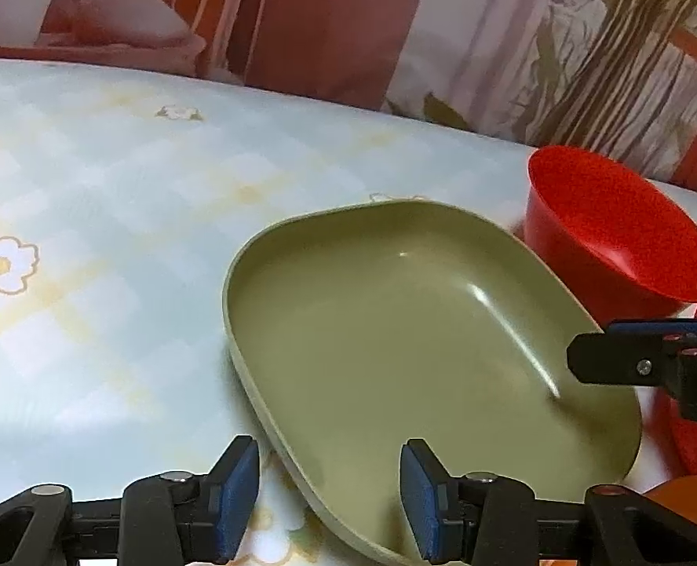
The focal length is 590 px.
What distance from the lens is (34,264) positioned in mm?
217

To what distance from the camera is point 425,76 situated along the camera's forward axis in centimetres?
45.2

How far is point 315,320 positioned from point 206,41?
29.9cm

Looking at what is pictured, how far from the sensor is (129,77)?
34.2 cm

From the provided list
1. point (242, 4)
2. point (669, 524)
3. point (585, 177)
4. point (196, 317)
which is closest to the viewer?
point (669, 524)

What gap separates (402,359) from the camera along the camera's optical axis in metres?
0.219

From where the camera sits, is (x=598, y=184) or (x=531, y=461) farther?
(x=598, y=184)

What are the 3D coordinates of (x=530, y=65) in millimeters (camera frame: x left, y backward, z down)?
(-149, -442, -178)

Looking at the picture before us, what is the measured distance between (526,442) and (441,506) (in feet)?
0.370

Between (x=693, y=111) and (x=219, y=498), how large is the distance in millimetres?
530

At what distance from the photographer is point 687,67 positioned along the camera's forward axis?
1.402ft

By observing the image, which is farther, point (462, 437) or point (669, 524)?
point (462, 437)

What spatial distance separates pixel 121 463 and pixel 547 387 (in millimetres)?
163

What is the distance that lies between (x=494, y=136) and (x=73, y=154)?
35.1cm

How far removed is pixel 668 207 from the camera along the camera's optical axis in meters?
0.304

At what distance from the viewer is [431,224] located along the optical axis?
0.822 feet

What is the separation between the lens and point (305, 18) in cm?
41.3

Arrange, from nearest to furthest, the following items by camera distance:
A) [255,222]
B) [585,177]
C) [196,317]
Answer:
[196,317], [255,222], [585,177]

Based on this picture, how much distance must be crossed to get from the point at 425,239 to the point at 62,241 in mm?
156

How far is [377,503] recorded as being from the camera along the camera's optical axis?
0.178 metres

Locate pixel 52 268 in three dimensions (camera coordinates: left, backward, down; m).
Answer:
(0.120, -0.218, -0.007)

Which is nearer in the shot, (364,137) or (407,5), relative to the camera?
(364,137)

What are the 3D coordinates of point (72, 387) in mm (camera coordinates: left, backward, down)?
(96, -186, 36)
